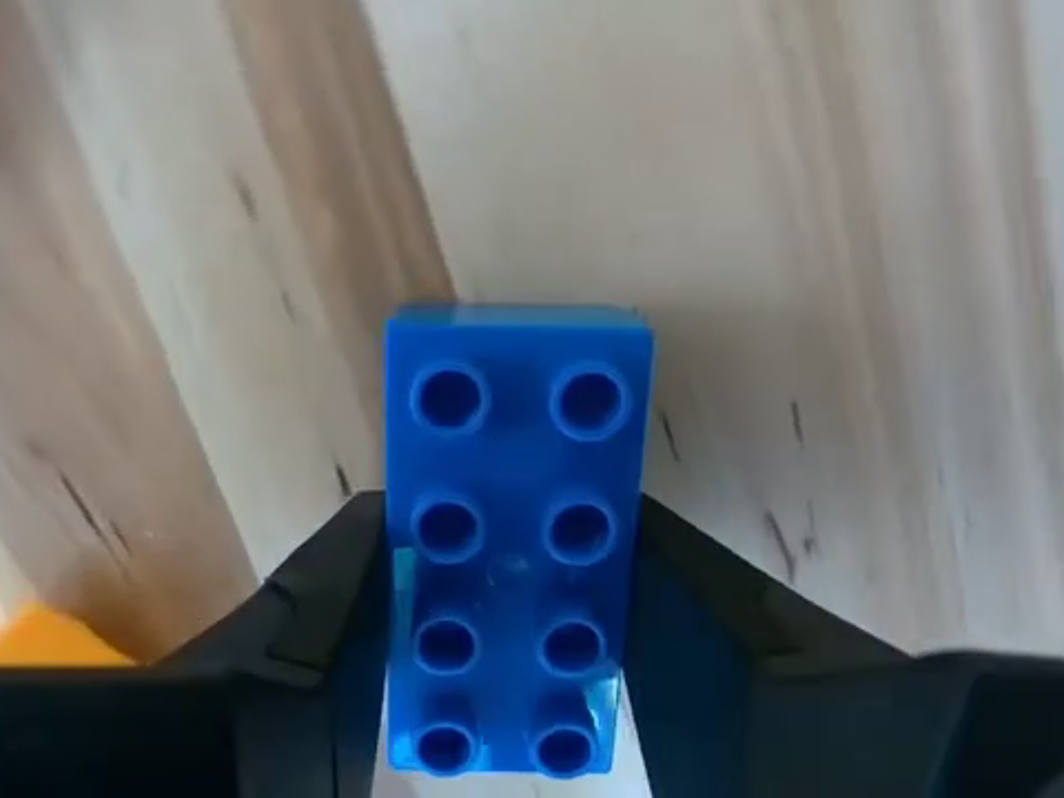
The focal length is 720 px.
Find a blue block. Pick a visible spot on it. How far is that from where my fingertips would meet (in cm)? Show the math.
Where the fingertips would meet: at (501, 531), depth ≈ 11.0 cm
Blue block: at (515, 380), depth ≈ 8.0 cm
Forward = object depth − fingertip depth = 8.0 − 11.0 = -3.0 cm
Right of the fingertips ≈ -0.1 cm
Down from the fingertips ≈ -2.2 cm
Distance = √(forward² + right² + down²) = √((-3.0)² + (-0.1)² + (-2.2)²) = 3.7 cm
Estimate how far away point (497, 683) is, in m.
0.089
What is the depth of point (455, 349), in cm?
7.9
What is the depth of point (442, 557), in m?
0.082
